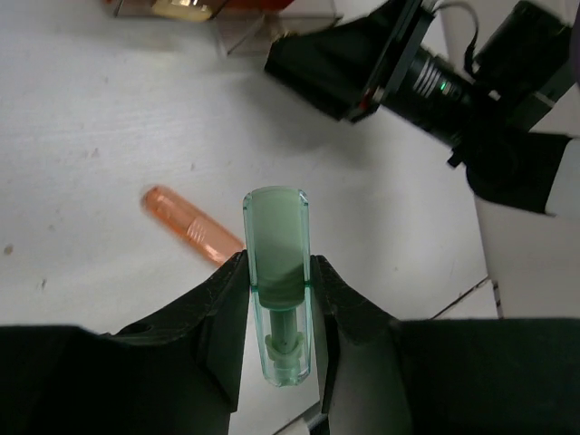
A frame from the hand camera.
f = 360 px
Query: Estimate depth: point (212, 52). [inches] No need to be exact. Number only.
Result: 12
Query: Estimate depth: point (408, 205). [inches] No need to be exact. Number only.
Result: 18
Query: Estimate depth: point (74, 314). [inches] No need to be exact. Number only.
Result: 9
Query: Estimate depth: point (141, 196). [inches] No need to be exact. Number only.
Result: 10
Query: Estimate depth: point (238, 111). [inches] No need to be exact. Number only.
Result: 12
